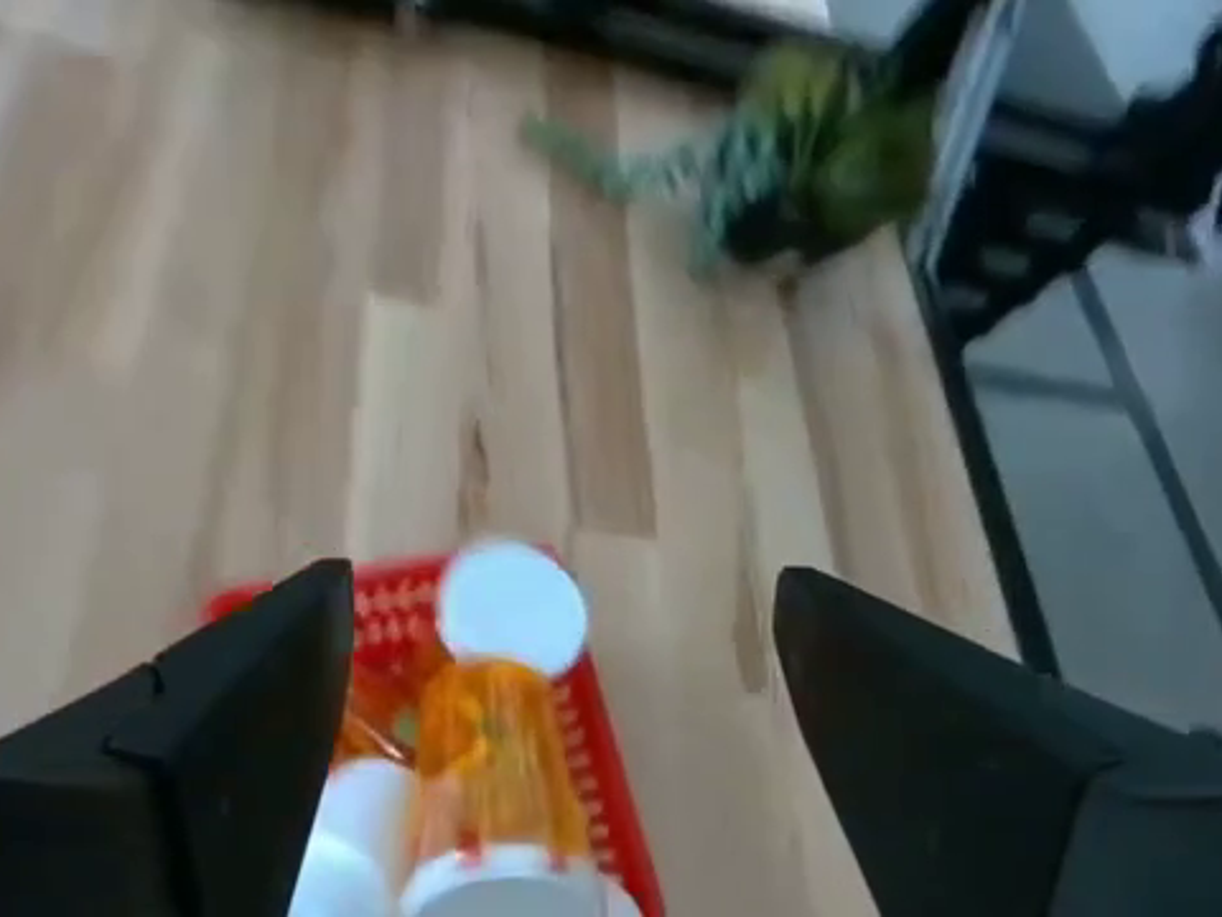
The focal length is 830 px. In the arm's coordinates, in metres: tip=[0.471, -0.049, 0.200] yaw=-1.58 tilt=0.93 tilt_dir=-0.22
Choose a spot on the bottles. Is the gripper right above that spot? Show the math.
Bottles: at (484, 739)
Where the gripper would land: (428, 768)
Offset right in the image ~ 0.013 m
Offset up in the image ~ 0.006 m
Image right, in the arm's axes = (cos(yaw), sin(yaw)) = (cos(-1.58), sin(-1.58)) = (-0.009, -1.000)
Image up, in the arm's axes = (-sin(yaw), cos(yaw)) = (1.000, -0.009)
Move = offset right * image right + offset up * image up = 0.013 * (-0.009, -1.000) + 0.006 * (1.000, -0.009) = (0.006, -0.013) m
Target = tip + move = (0.471, -0.049) + (0.006, -0.013) = (0.477, -0.062) m
Distance to move = sqrt(0.006**2 + (-0.013)**2) = 0.014 m
Lined up (within 0.02 m)? 0.014 < 0.02, so yes
